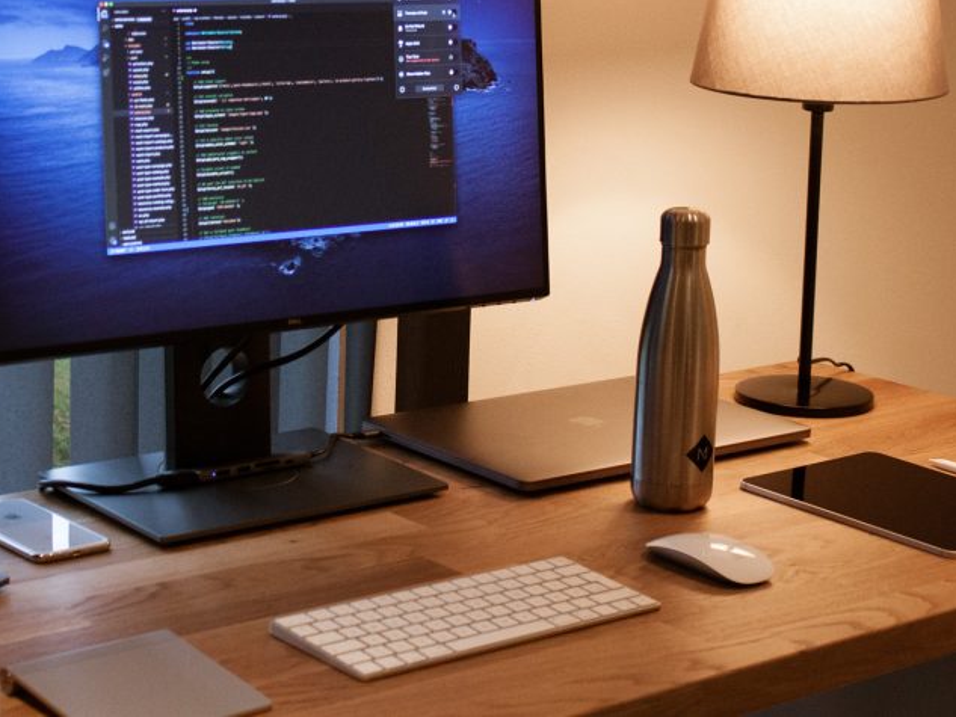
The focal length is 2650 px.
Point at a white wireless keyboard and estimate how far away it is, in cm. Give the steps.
Position in the image: (459, 615)
Edge pixels: (277, 637), (654, 600)
Span in the image = sqrt((654 - 277)**2 + (637 - 600)**2) = 379 px
Actual span ~ 27.8 cm
Distance from the camera = focal length * actual span / span in the image = 2650 * 27.8 / 379 = 194.4 cm
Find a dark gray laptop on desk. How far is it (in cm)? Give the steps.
Position in the image: (559, 435)
Edge pixels: (370, 424), (807, 427)
Span in the image = sqrt((807 - 370)**2 + (427 - 424)**2) = 437 px
Actual span ~ 38.6 cm
Distance from the camera = focal length * actual span / span in the image = 2650 * 38.6 / 437 = 234.1 cm
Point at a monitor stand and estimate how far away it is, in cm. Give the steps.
Position in the image: (236, 464)
Edge pixels: (44, 473), (443, 482)
Span in the image = sqrt((443 - 44)**2 + (482 - 473)**2) = 399 px
Actual span ~ 33.3 cm
Distance from the camera = focal length * actual span / span in the image = 2650 * 33.3 / 399 = 221.2 cm
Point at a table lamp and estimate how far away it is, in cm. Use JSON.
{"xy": [820, 52], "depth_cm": 247.3}
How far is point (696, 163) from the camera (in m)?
3.13
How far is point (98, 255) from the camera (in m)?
2.11
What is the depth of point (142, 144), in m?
2.12
